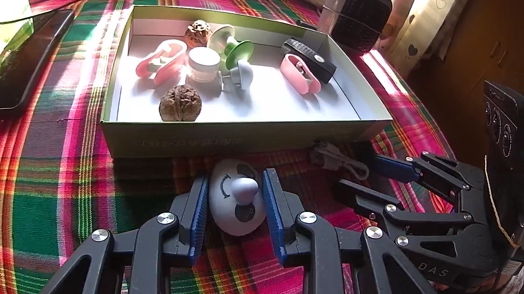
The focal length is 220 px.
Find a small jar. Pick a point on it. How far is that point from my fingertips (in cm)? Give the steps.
Where the fingertips would meet: at (235, 176), depth: about 13.1 cm
Small jar: at (202, 58), depth: about 17.6 cm
Forward = object depth - fingertip depth = 17.6 - 13.1 = 4.5 cm
Right of the fingertips: about -2.7 cm
Down from the fingertips: about -8.4 cm
Straight-line distance = sqrt(forward^2 + right^2 + down^2) = sqrt(4.5^2 + (-2.7)^2 + (-8.4)^2) = 9.9 cm
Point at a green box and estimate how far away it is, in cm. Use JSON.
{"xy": [238, 122], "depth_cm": 12.0}
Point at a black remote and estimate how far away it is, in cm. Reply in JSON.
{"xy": [320, 68], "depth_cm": 22.8}
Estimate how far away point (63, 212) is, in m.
0.09
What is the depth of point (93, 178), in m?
0.11
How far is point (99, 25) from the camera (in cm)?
20.5
